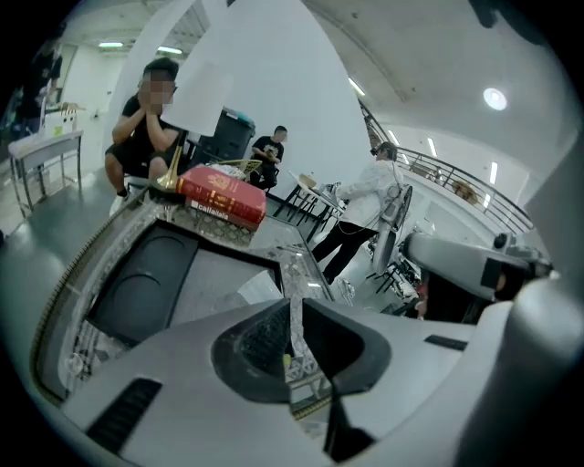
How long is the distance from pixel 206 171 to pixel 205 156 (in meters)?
1.405

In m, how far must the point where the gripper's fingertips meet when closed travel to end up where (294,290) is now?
0.267

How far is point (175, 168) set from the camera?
318 mm

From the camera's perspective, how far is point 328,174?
9.092ft

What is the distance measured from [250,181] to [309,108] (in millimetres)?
1649

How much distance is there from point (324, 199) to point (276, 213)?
0.709 meters

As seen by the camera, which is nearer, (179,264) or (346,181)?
(179,264)

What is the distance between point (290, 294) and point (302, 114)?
269.7cm

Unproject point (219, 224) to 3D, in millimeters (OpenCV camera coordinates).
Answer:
(-231, -27, 397)

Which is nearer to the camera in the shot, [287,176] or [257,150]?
[257,150]

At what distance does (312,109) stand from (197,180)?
2590 millimetres

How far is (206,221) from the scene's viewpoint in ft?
1.226

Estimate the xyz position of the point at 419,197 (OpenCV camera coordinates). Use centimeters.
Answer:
(354.2, -102.3, 303.3)

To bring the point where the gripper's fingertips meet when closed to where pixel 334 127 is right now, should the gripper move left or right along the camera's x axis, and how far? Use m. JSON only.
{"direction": "right", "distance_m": 0.759}

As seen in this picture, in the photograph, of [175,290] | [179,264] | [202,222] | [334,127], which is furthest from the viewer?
[334,127]

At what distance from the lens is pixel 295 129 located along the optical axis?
204.9 centimetres

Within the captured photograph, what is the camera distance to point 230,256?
0.996 feet

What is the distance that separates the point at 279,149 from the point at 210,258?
231.1cm

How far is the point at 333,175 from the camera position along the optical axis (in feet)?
9.295

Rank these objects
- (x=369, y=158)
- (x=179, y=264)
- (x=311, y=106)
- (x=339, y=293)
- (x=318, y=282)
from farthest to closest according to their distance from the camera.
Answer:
(x=369, y=158), (x=311, y=106), (x=339, y=293), (x=318, y=282), (x=179, y=264)

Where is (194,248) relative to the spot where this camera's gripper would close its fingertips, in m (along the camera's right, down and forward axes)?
(-0.207, -0.023, 0.132)

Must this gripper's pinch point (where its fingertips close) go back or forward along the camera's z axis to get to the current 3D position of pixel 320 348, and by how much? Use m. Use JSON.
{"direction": "back", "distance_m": 0.029}

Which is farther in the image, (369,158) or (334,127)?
(369,158)

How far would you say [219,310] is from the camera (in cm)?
20.1

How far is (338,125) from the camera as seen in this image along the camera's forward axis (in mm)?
2173

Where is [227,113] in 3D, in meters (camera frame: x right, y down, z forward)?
(-0.721, -1.312, 1.132)

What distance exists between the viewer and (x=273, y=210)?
2368 millimetres
